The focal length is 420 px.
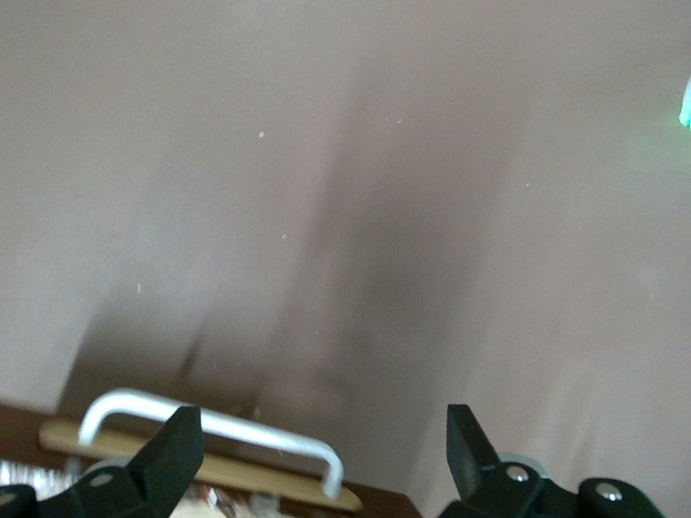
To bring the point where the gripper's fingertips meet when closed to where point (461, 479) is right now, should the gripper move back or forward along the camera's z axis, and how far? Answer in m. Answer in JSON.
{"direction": "back", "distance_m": 0.035}

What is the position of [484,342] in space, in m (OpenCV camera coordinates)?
(0.158, 0.092, 0.486)

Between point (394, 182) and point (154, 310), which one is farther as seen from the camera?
point (394, 182)

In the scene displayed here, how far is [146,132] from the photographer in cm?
39.6

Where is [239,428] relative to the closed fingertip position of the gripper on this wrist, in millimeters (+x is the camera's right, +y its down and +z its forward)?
(-77, 69, 166)

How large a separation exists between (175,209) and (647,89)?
1.953 feet

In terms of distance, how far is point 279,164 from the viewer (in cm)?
42.7

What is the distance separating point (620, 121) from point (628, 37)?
10.8 centimetres

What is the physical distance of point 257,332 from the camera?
424 millimetres

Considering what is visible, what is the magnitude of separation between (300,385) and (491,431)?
236 mm

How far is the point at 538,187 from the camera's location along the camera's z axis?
0.499 m

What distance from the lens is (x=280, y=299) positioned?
42.9cm

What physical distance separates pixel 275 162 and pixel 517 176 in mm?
282

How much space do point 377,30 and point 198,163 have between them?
0.782ft

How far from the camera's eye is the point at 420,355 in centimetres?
46.7

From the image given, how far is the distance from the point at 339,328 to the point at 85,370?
0.244 meters

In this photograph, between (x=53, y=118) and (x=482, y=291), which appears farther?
(x=482, y=291)

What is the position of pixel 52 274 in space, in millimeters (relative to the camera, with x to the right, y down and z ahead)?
(-271, 10, 379)

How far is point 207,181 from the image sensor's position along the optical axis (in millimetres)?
410

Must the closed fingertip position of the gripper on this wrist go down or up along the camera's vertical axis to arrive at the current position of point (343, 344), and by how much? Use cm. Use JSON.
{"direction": "down", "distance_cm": 2.4}

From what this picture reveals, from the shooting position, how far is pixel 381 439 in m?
0.457

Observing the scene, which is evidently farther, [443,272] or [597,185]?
[597,185]

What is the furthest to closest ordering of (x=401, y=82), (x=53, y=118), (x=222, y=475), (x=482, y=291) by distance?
(x=482, y=291), (x=401, y=82), (x=53, y=118), (x=222, y=475)

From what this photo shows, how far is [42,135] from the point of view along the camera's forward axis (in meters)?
0.376

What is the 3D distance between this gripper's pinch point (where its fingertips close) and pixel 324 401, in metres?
0.290

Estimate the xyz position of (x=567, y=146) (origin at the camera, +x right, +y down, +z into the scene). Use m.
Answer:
(0.267, -0.144, 0.508)

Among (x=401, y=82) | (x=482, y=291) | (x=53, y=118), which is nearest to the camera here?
(x=53, y=118)
